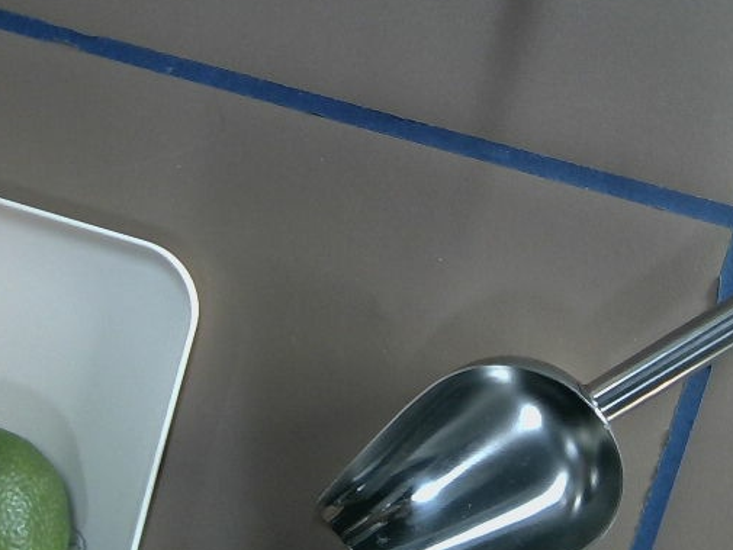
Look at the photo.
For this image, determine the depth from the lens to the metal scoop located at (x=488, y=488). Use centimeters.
30 cm
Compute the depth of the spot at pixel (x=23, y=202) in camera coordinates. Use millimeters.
354 mm
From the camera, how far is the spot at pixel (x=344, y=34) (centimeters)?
32 cm
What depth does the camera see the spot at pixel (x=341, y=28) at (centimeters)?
32 cm
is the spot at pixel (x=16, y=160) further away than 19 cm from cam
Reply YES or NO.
YES
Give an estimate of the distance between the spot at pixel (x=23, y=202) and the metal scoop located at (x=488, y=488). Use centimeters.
27 cm
